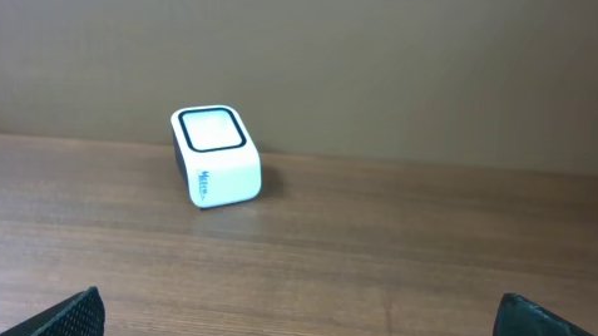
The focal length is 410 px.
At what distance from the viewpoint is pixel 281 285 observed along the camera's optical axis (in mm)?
371

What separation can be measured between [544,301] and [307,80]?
1.271 ft

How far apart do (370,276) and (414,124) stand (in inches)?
11.29

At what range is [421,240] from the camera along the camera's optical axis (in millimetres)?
445

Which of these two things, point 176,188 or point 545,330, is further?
point 176,188

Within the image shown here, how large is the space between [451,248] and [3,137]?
0.679 metres

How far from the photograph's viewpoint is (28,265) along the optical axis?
14.86 inches

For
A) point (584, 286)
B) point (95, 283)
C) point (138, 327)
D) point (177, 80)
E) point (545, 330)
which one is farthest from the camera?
point (177, 80)

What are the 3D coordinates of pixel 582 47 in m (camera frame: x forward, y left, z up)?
(0.525, -0.371, 0.159)

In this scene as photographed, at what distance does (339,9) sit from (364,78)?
0.099 m

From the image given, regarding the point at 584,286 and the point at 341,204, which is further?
the point at 341,204

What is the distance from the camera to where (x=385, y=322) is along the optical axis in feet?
1.104

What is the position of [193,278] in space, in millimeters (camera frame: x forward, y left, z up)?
(372, 96, -101)

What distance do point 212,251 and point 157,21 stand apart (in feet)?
1.119

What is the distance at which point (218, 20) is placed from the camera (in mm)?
552

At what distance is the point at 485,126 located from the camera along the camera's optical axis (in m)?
0.588

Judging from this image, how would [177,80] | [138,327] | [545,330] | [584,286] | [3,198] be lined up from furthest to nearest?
[177,80], [3,198], [584,286], [138,327], [545,330]

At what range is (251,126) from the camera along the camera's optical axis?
2.034 ft

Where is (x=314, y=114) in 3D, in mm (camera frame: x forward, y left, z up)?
(604, -22, 79)

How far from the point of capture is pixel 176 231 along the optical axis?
1.437 feet

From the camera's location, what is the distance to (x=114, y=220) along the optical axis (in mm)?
452

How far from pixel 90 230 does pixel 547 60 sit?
602 millimetres

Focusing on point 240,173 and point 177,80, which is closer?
point 240,173
